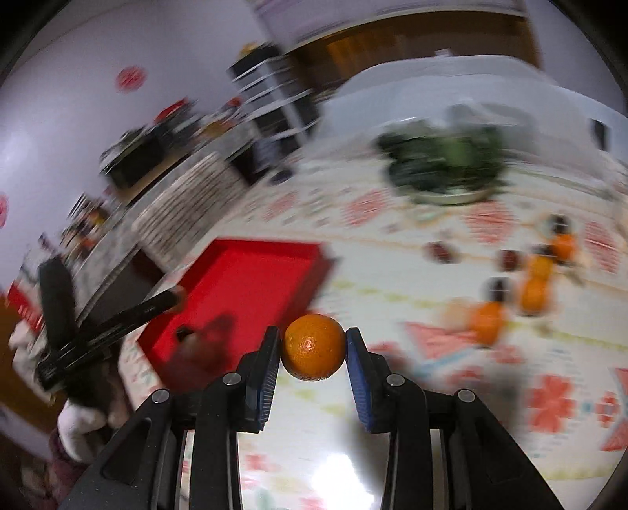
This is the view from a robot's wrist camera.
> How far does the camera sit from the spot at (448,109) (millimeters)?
~349 mm
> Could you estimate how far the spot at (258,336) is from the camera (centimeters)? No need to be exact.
~26 cm
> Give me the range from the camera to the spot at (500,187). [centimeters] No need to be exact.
~26 cm
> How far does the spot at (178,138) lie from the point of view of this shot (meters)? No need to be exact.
~1.14 m
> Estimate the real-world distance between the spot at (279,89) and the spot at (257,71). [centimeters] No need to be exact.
~19 cm
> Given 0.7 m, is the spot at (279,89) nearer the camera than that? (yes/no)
no
